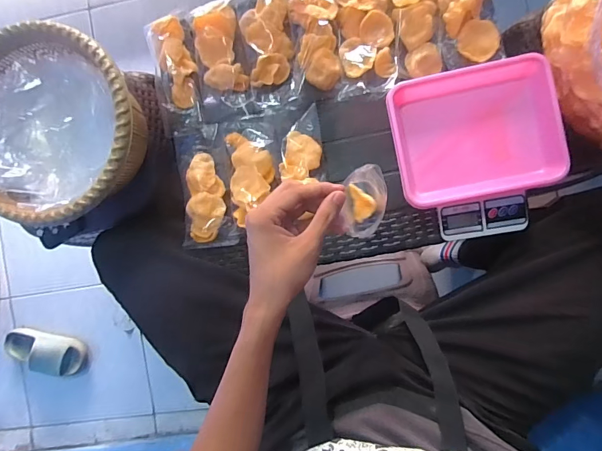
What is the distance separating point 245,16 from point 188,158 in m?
0.241

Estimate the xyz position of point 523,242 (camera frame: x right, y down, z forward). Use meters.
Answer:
(0.368, 0.029, 0.610)

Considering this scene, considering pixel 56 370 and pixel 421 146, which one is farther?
pixel 56 370

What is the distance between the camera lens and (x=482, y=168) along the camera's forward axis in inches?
21.62

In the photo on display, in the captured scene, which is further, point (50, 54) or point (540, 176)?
point (50, 54)

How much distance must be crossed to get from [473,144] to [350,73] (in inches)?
8.61

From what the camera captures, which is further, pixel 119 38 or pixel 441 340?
pixel 119 38

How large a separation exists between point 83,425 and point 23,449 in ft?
0.672

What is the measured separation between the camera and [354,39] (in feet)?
1.954

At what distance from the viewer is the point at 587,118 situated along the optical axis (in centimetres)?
48.7

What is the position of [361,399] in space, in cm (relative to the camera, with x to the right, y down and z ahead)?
(7.3, 20.5, 45.1)

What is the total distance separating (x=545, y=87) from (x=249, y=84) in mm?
438

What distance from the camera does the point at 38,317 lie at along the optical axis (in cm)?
128.5

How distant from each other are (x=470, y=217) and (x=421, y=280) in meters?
0.193

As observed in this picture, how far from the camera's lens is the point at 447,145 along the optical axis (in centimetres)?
56.0

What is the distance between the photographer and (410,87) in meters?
0.545

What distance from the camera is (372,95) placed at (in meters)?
0.605

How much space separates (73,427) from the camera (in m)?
1.254

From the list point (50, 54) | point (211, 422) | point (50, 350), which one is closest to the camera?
point (211, 422)

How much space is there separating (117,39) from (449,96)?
3.562 feet

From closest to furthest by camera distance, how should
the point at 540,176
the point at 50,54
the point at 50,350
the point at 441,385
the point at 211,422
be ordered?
the point at 211,422 < the point at 441,385 < the point at 540,176 < the point at 50,54 < the point at 50,350

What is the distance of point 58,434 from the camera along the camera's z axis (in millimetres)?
1260

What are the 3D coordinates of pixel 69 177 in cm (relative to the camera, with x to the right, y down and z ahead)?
(-34.5, -7.2, 60.9)
